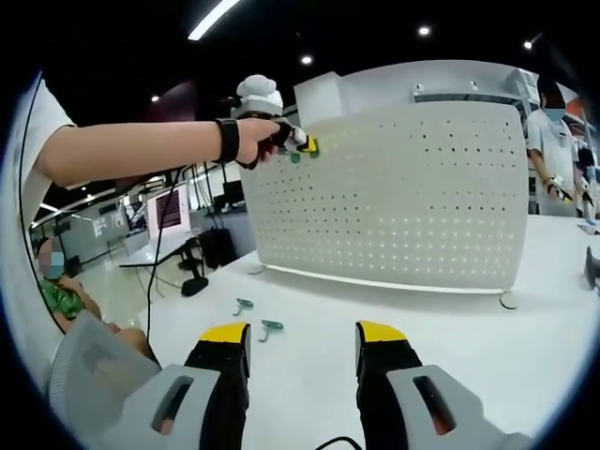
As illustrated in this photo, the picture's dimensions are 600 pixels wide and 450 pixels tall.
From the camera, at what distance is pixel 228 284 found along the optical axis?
1.783 ft

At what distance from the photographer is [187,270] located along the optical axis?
111.65 inches

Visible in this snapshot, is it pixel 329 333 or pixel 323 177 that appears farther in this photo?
pixel 323 177

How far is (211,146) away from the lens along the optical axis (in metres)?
0.211

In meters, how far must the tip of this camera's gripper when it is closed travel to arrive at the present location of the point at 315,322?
0.243

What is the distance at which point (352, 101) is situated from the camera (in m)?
2.357

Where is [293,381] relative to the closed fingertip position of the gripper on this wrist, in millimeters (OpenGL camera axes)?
(-24, -153, -93)

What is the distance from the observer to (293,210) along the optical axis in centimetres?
49.1

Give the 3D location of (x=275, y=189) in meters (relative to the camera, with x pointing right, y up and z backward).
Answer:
(-0.072, 0.110, -0.504)

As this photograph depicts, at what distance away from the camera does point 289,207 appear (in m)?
0.497

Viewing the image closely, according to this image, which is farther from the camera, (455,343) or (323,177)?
(323,177)

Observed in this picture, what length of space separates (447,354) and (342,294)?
261mm

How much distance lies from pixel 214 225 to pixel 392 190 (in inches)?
113.06

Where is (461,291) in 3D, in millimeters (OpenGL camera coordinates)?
(332, -124, -303)

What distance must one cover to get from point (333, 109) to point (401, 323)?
9.178 ft

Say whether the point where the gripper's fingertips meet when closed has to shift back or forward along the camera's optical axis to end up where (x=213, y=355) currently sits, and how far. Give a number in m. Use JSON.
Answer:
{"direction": "back", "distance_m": 0.060}

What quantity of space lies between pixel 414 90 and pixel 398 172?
201.9cm

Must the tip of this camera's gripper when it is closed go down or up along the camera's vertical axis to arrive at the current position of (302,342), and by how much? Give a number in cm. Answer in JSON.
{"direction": "down", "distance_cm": 13.0}

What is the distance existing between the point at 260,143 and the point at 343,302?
339 millimetres

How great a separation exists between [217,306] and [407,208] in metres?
0.479

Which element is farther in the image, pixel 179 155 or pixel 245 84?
pixel 245 84

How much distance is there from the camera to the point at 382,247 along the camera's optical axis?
1.276ft

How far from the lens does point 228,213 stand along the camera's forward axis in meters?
2.600

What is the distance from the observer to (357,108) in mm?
2365

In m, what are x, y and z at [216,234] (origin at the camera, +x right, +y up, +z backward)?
(-1.207, -0.039, -2.575)

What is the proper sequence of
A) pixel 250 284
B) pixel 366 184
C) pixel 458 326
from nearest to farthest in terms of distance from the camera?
1. pixel 458 326
2. pixel 366 184
3. pixel 250 284

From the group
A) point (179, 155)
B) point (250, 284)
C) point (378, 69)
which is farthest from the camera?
point (378, 69)
